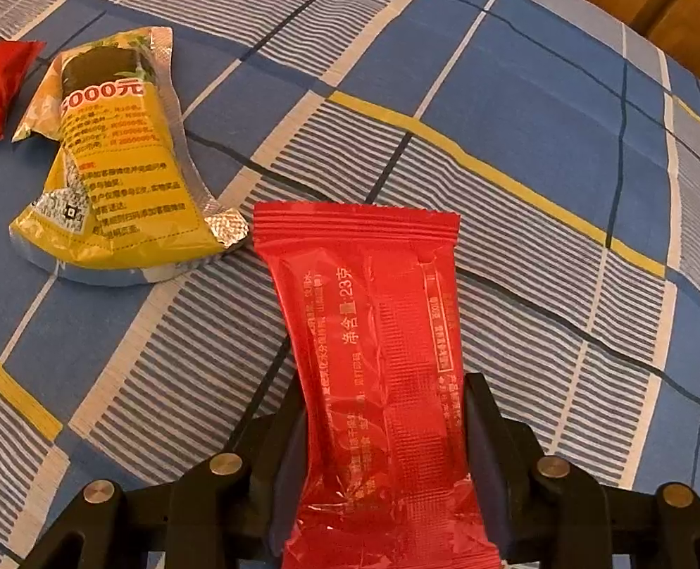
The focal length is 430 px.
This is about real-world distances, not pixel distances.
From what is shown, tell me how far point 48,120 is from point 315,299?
113mm

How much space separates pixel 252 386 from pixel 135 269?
4.7 cm

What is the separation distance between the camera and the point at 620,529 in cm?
5.8

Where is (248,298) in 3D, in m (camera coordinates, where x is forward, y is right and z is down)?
(0.126, -0.030, 0.004)

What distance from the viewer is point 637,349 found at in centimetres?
14.0

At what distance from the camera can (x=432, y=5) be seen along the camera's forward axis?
7.54 inches

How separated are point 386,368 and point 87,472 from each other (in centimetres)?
9.1

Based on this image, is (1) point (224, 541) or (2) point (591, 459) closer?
(1) point (224, 541)

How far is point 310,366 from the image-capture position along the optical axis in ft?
0.352

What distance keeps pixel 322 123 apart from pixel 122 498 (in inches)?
5.38

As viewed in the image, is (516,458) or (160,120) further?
(160,120)

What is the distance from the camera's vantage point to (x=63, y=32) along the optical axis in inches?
6.06

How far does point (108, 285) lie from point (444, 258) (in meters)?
0.101

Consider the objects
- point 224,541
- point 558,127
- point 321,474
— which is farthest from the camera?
point 558,127

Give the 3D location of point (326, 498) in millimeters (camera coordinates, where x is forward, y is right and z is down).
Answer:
(99, -7, 53)

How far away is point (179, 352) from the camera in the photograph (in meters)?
0.117

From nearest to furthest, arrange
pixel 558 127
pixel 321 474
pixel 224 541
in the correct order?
pixel 224 541 → pixel 321 474 → pixel 558 127

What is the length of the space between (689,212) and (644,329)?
0.085 m

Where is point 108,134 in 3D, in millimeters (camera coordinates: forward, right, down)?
(109, -73, -43)

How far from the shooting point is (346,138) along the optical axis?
152 millimetres

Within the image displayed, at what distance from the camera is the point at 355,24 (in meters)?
0.176

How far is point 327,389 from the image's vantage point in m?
0.106

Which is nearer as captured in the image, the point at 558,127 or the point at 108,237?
the point at 108,237
